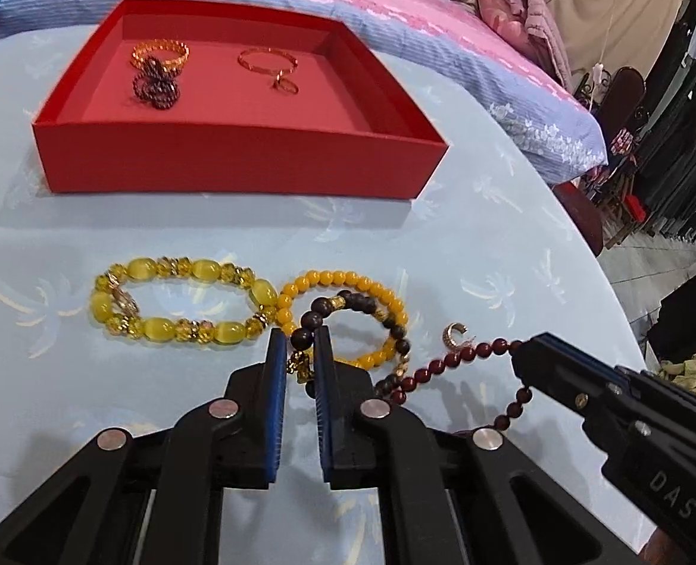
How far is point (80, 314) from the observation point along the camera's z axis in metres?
0.13

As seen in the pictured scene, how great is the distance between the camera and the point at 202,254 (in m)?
0.17

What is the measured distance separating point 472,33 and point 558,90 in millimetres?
273

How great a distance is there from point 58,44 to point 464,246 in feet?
1.43

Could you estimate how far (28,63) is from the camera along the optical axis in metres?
0.20

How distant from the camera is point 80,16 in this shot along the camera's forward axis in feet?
0.89

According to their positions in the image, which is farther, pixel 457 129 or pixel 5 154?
pixel 457 129

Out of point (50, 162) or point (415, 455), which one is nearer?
point (415, 455)

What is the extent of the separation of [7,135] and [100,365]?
7.47 inches

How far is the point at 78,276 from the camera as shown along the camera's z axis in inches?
5.46

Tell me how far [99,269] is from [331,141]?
0.446ft

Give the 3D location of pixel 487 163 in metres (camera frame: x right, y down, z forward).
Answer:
(0.143, -0.115, 0.337)

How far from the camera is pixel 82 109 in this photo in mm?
183

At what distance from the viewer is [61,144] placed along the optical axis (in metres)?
0.13

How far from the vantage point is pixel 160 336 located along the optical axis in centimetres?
14.1

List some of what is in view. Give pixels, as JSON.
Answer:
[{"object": "orange bead bracelet", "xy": [358, 282]}, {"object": "dark brown bead bracelet", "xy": [346, 310]}]

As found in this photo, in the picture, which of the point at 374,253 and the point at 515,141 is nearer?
the point at 374,253

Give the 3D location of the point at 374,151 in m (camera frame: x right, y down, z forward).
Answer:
(0.016, -0.074, 0.199)
